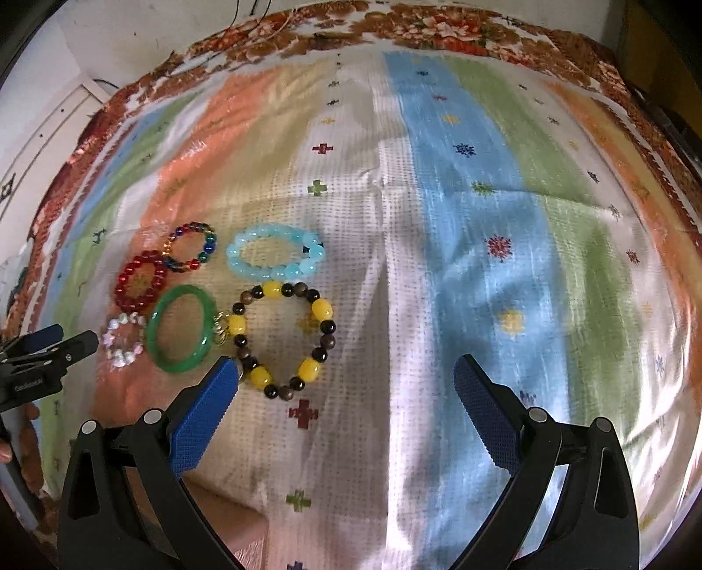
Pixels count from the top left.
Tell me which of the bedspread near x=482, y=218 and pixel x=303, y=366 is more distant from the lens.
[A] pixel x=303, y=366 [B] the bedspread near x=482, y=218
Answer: B
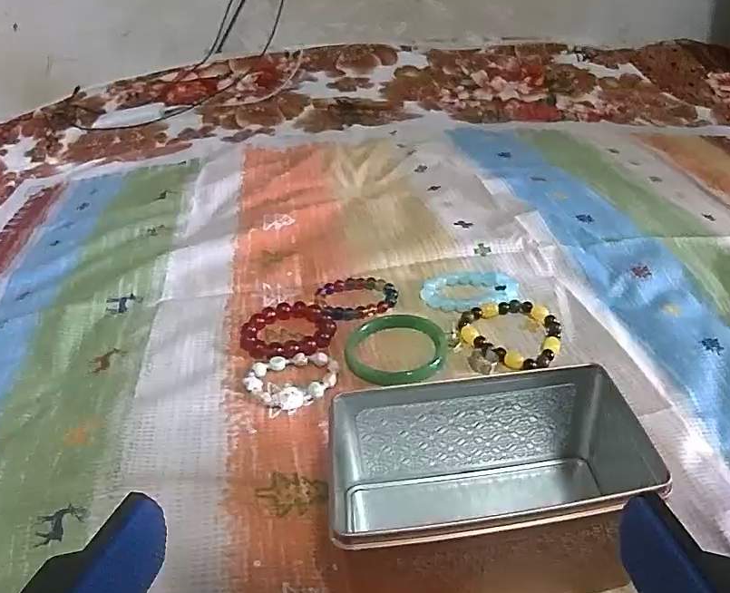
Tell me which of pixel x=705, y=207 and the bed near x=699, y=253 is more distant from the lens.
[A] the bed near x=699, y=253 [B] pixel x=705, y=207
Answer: B
